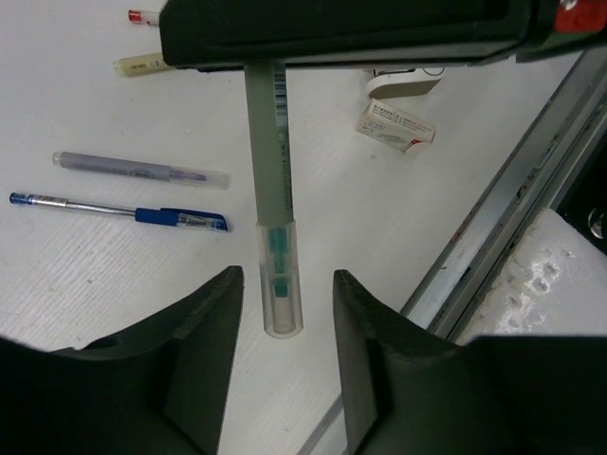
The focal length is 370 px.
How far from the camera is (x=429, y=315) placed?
12.01 inches

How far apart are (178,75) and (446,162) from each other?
227 mm

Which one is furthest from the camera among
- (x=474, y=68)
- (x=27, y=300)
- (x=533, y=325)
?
(x=474, y=68)

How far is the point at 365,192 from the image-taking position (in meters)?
0.297

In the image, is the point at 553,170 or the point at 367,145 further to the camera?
the point at 553,170

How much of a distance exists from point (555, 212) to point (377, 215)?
0.528 feet

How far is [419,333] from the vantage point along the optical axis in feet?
0.272

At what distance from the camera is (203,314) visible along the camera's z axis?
95 millimetres

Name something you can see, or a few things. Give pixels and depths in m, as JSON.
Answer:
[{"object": "beige stick", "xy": [142, 64], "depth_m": 0.273}, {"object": "blue pen", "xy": [123, 212], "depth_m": 0.263}, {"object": "grey capped pen", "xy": [142, 171], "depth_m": 0.263}, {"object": "metal rail", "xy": [493, 227], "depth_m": 0.322}, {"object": "red-tipped stick", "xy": [144, 16], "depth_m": 0.283}]

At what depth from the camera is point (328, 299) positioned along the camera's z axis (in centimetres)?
28.2

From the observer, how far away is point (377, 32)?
73 mm

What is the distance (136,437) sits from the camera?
0.202 feet

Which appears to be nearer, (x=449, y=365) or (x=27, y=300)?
(x=449, y=365)

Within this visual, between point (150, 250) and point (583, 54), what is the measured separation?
0.428 metres

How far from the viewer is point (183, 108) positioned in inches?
11.07

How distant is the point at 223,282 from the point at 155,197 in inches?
6.73

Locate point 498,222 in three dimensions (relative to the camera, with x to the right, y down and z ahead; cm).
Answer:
(17.5, -1.0, 32.4)

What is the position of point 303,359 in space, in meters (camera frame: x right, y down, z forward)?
(0.003, 0.093, 0.273)
